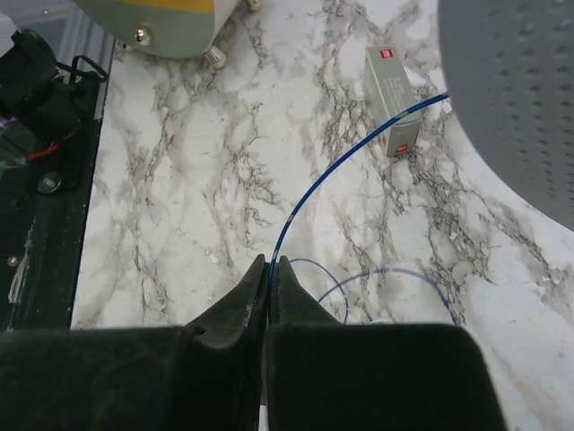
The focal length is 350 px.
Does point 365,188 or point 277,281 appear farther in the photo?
point 365,188

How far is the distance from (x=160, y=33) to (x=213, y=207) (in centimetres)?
24.2

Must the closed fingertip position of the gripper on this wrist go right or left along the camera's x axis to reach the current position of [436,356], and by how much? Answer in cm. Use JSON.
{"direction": "right", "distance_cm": 1.9}

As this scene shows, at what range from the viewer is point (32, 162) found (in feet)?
1.492

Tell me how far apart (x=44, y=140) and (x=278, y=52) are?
13.17 inches

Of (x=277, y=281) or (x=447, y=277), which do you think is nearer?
(x=277, y=281)

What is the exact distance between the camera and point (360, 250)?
0.355m

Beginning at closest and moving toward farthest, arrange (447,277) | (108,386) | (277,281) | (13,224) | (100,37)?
1. (108,386)
2. (277,281)
3. (447,277)
4. (13,224)
5. (100,37)

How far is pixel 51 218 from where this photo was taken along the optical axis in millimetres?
418

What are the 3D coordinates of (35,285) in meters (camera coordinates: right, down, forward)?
(-0.281, 0.074, 0.384)

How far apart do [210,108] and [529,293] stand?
1.358ft

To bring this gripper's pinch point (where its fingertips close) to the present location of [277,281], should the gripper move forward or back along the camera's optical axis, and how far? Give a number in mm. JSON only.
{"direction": "back", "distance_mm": 39}

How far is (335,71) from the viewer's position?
46.2 centimetres

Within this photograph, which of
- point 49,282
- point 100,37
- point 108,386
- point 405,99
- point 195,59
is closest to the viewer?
point 108,386

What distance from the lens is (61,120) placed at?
1.441 ft

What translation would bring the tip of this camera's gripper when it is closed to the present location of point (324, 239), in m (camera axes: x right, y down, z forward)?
(0.041, 0.002, 0.216)

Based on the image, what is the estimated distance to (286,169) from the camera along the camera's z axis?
16.03 inches

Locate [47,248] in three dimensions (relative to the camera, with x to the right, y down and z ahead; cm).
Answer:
(-27.9, 3.5, 40.1)

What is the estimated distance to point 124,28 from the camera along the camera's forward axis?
17.98 inches

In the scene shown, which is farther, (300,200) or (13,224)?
(13,224)

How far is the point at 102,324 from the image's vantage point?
357 mm

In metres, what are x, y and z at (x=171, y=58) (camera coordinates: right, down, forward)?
(-0.174, -0.234, 0.514)

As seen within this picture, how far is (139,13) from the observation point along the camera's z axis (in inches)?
16.81

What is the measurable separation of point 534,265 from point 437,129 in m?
0.176

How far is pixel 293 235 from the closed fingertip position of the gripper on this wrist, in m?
0.222

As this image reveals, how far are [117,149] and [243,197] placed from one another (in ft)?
0.630

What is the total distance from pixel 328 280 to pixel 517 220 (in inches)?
7.78
